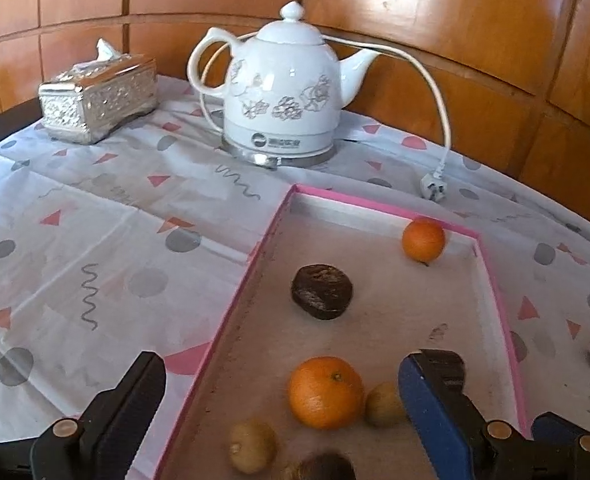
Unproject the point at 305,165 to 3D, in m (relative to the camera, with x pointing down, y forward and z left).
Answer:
(-0.093, 0.433, -0.014)

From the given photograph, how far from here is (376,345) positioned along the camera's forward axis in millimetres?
227

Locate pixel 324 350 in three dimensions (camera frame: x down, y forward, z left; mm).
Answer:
(70, 218, -19)

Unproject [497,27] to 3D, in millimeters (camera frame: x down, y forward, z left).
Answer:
(-302, 367, -286)

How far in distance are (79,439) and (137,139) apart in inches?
18.10

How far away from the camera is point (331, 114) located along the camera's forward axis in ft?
1.324

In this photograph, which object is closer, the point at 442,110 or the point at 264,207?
the point at 264,207

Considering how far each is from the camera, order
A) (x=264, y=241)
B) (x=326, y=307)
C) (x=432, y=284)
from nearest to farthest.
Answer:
(x=326, y=307) < (x=264, y=241) < (x=432, y=284)

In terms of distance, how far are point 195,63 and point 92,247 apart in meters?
0.270

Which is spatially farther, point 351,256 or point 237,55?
point 237,55

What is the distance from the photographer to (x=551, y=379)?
219mm

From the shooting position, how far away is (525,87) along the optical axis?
39.7 centimetres

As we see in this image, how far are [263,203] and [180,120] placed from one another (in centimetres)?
26.3

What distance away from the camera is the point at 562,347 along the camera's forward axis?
251 millimetres

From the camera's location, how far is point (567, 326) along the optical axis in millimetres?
276

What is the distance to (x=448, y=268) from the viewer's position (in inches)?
11.88

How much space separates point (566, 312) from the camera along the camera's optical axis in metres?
0.293

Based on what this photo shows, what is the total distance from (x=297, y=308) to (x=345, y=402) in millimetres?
92

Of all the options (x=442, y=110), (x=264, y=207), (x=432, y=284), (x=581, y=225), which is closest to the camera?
(x=432, y=284)

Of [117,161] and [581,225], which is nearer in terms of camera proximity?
[117,161]

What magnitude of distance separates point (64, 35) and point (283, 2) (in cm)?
59.8

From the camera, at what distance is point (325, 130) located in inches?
16.28

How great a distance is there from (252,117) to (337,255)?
199 mm
